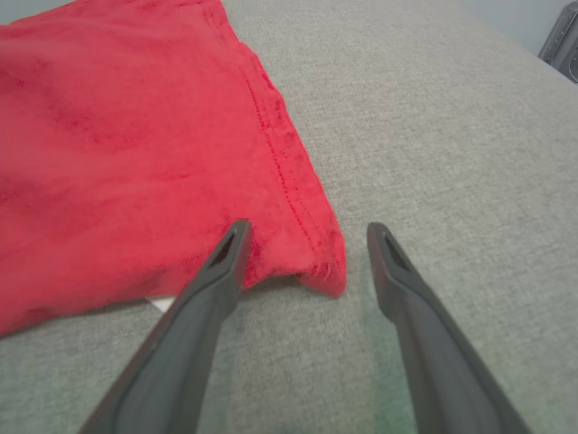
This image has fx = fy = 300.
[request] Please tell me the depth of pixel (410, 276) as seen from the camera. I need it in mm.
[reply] 79 mm
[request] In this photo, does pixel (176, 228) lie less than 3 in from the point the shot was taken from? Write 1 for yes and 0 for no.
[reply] 0
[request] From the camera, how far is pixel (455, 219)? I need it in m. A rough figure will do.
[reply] 0.12 m
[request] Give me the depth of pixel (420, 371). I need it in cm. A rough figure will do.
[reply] 6 cm
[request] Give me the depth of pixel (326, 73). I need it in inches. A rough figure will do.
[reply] 7 in
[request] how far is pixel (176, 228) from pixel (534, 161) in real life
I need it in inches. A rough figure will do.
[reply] 7 in
